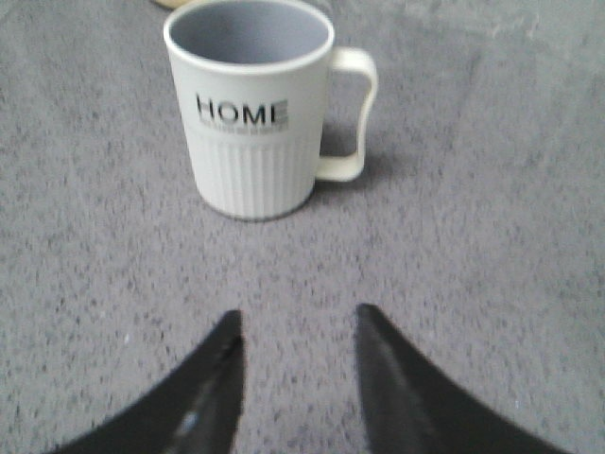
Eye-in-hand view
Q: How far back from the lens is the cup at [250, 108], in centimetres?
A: 21.7 centimetres
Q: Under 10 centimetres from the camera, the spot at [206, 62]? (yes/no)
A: no
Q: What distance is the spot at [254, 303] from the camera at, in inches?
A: 9.3 inches
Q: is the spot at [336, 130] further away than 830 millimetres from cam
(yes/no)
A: no
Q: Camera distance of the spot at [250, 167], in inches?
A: 9.6 inches
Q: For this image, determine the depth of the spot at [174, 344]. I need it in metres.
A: 0.218 metres
